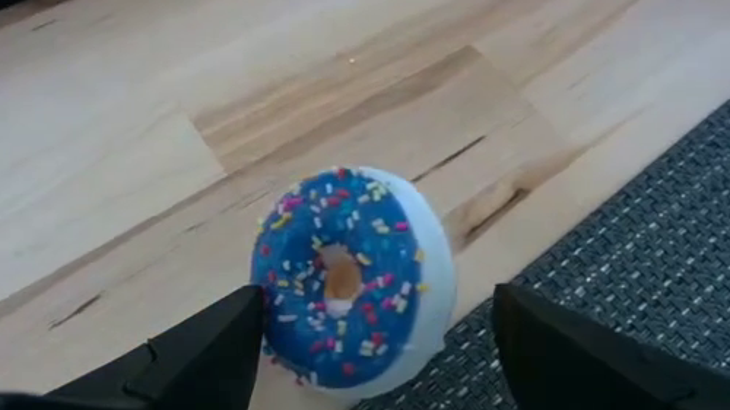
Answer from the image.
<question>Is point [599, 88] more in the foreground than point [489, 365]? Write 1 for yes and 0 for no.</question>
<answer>0</answer>
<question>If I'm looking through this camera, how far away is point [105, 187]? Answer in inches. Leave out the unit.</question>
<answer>4.9</answer>
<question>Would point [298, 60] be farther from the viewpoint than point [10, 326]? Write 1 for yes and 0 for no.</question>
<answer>1</answer>
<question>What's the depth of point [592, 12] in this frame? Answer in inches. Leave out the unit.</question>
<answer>6.7</answer>
